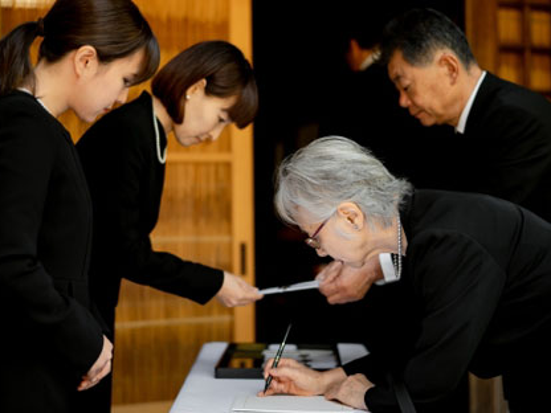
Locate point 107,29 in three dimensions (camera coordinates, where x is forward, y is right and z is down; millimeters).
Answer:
(1452, -341, -360)

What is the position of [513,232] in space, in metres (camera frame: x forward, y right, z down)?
(1.37, 0.46, 0.05)

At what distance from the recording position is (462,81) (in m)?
2.30

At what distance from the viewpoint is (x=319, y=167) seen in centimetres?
143

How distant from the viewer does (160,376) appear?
3433 mm

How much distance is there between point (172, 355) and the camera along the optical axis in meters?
3.45

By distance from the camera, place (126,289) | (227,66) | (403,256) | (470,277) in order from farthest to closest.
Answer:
(126,289) > (227,66) > (403,256) > (470,277)

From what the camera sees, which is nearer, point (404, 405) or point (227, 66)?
point (404, 405)

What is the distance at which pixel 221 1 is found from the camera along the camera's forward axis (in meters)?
3.48

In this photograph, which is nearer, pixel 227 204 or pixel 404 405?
pixel 404 405

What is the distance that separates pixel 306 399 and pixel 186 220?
2.09 m

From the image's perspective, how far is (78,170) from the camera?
1388 mm

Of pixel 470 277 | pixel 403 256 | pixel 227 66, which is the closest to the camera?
pixel 470 277

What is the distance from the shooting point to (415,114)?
246cm

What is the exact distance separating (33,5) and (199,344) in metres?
1.76

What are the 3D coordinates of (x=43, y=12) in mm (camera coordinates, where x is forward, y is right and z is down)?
(3256, -1061, -885)

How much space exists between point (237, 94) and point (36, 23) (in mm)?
770

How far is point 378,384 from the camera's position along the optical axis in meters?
1.44

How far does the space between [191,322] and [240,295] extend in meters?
1.45

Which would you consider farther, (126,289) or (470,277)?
(126,289)

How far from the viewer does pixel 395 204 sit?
144cm

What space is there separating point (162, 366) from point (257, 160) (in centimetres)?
369

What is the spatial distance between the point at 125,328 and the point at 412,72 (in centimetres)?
186
